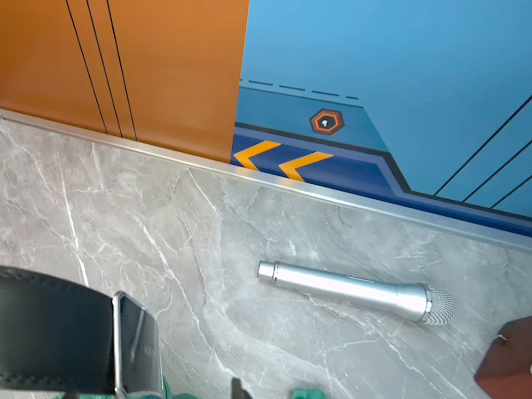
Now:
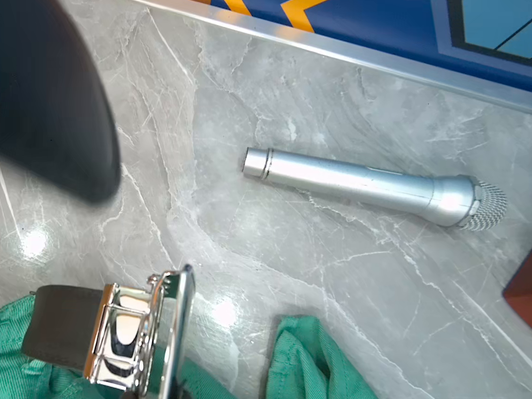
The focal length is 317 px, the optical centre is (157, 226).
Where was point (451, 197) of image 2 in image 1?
[411, 299]
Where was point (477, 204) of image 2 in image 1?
[430, 304]
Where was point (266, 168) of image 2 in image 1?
[274, 275]
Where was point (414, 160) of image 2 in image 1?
[387, 271]
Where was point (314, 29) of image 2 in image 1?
[304, 180]
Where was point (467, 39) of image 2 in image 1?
[412, 189]
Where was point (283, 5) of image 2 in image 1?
[280, 165]
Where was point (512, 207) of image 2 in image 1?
[470, 309]
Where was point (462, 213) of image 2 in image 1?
[422, 311]
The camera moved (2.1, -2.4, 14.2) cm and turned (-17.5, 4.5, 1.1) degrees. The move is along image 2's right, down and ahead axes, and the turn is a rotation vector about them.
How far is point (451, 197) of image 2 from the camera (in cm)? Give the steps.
In image 1: (411, 299)
Lens distortion: small
With the camera's turn undone = (411, 299) rotated by (17.5, -4.5, -1.1) degrees = (368, 195)
Shift in x = 368 - 451 = -83 px
Pixels from centre = 368 - 157 = 211 px
Depth = (focal length * move right - pixels from centre * move ahead) / shift = (317 * 2.1 - 211 * 14.2) / (-83) = (665.7 - 2996.2) / (-83) = -2330.5 / (-83) = 28.1 cm
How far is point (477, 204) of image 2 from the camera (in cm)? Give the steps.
In image 1: (430, 304)
Lens distortion: small
With the camera's turn undone = (430, 304) rotated by (17.5, -4.5, -1.1) degrees = (384, 199)
Shift in x = 384 - 477 = -93 px
Pixels from centre = 384 - 157 = 227 px
Depth = (focal length * move right - pixels from centre * move ahead) / shift = (317 * 2.1 - 227 * 14.2) / (-93) = (665.7 - 3223.4) / (-93) = -2557.7 / (-93) = 27.5 cm
